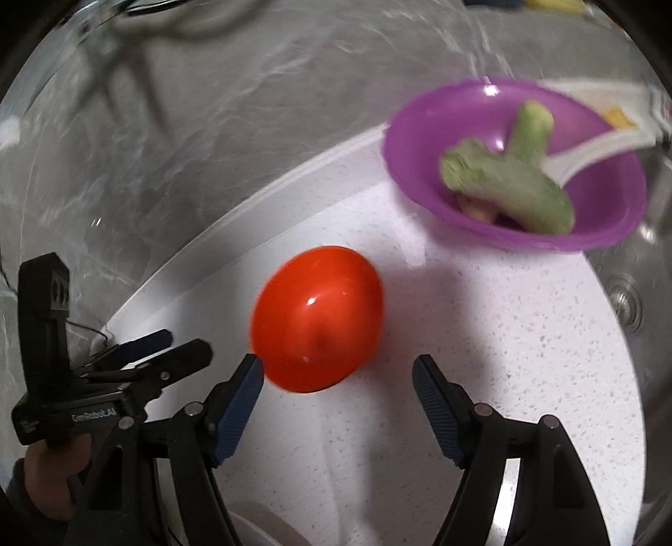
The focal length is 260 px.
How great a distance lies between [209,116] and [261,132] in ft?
0.17

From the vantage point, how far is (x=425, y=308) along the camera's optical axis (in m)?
0.19

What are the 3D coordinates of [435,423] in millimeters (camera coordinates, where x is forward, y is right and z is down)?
(80, 36, 49)

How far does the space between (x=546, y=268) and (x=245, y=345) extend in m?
0.29

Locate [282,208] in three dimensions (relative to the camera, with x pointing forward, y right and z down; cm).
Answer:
(26.5, -5.9, -8.8)

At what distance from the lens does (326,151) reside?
0.23m

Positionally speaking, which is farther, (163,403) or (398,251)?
(163,403)

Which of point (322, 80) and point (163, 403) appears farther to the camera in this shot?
point (163, 403)

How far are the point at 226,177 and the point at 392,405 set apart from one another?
0.26 m

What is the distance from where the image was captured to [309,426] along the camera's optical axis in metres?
0.19

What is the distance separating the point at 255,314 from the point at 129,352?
11.8cm

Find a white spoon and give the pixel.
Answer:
[588, 158]

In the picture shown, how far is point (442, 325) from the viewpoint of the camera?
17.5 cm

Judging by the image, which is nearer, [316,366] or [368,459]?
[368,459]

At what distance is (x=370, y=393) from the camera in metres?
0.18

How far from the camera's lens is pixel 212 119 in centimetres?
17.3

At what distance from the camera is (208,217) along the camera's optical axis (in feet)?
0.90

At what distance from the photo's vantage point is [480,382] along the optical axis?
144 mm
